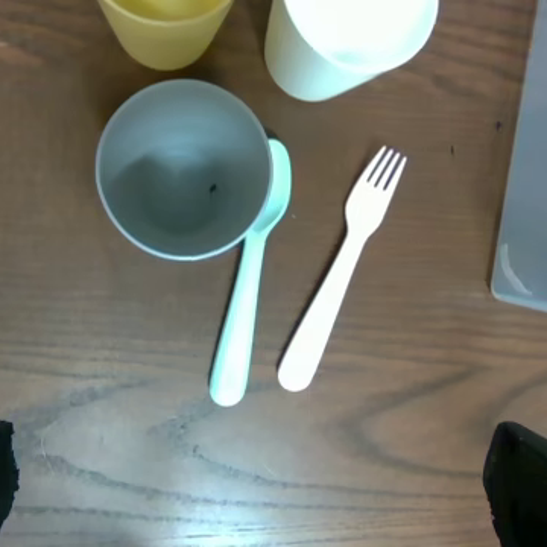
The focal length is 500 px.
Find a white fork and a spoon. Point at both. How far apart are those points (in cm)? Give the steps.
White fork: pixel (373, 190), depth ≈ 31.0 cm
Spoon: pixel (234, 348), depth ≈ 29.9 cm
Gap across the image ≈ 13.1 cm
Depth gap = 31.0 − 29.9 = 1.1 cm
Straight-line distance = √(gap across the image² + depth gap²) = √(13.1² + 1.1²) = 13.1 cm
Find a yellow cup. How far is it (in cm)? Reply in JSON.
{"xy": [164, 29], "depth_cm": 21.8}
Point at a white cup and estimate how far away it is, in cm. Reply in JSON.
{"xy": [339, 40], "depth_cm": 22.1}
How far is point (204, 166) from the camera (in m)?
0.286
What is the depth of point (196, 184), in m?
0.292
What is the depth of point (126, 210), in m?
0.242
